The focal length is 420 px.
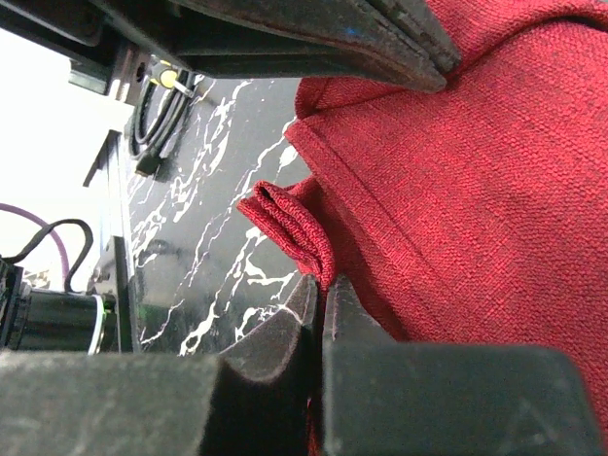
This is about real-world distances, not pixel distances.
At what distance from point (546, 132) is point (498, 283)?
41 mm

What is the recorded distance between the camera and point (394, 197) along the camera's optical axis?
0.139m

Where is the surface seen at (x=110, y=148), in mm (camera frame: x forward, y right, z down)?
(570, -247, -103)

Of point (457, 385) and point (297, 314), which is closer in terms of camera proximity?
point (457, 385)

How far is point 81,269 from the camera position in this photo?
1.539 feet

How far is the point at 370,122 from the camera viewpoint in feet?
0.502

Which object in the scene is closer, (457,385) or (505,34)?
(457,385)

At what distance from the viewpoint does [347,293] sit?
0.397ft

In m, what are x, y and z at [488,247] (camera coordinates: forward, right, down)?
(0.110, 0.050, 0.005)

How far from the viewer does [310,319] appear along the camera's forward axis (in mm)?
102

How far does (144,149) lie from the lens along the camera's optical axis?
1.427 feet

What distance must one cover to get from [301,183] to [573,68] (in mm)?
102

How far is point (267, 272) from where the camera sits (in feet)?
0.682

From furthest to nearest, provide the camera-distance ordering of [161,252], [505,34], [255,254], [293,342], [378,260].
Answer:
1. [161,252]
2. [255,254]
3. [378,260]
4. [505,34]
5. [293,342]

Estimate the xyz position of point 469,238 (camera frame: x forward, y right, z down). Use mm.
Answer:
(115, 47, 3)

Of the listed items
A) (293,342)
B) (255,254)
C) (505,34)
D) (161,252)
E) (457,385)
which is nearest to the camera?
(457,385)

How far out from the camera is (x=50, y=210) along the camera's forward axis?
1.965 feet

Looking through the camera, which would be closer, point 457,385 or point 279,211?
point 457,385

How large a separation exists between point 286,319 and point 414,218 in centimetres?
5.6

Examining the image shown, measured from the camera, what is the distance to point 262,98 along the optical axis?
26.5 centimetres

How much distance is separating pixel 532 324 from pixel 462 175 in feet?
0.153

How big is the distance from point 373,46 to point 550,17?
0.159 ft
